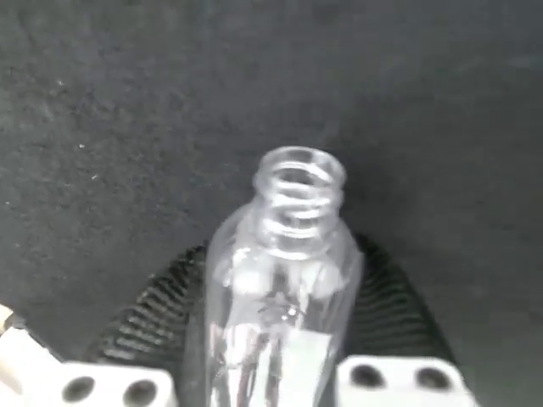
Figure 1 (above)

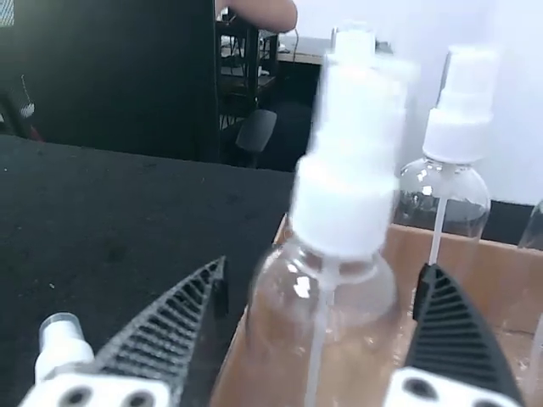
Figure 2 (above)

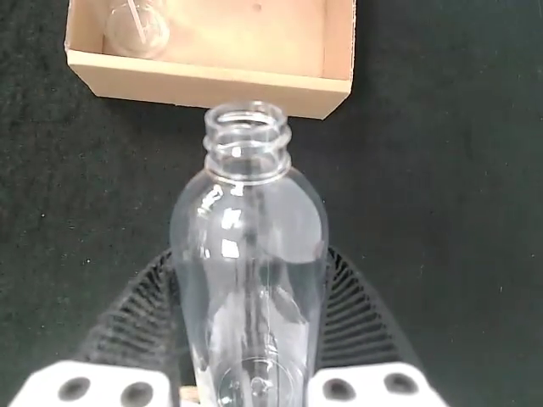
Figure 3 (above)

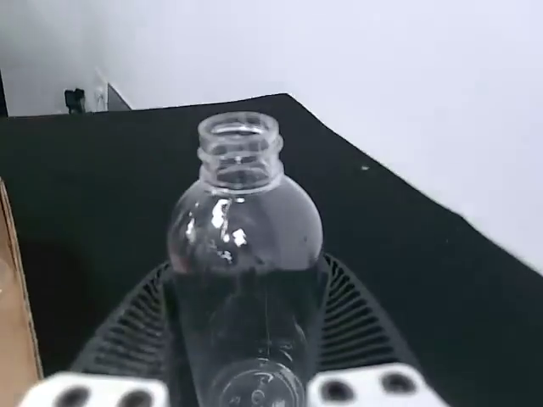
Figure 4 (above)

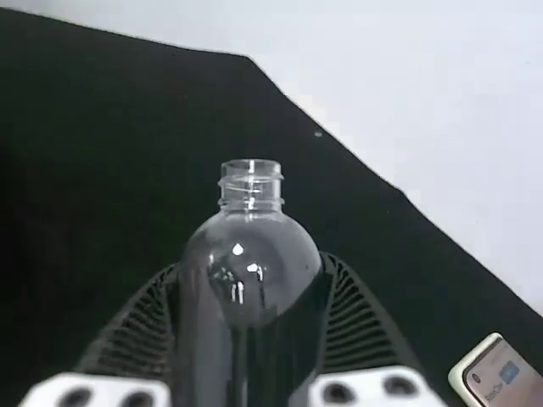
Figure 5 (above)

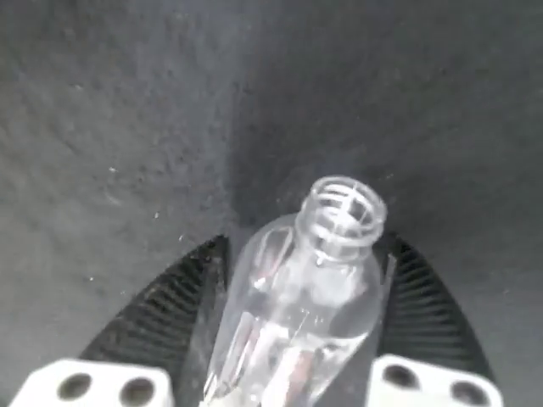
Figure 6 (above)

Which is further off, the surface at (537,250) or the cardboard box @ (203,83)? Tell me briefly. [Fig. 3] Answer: Looks like the surface at (537,250).
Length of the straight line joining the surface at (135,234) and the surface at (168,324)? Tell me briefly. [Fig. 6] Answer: About 5.1 centimeters.
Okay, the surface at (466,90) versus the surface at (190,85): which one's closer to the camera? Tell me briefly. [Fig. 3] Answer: Should be the surface at (190,85).
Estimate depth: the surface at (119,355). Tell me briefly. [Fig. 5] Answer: 8.6 centimeters from the camera.
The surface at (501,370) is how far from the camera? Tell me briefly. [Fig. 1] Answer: Around 17.2 centimeters.
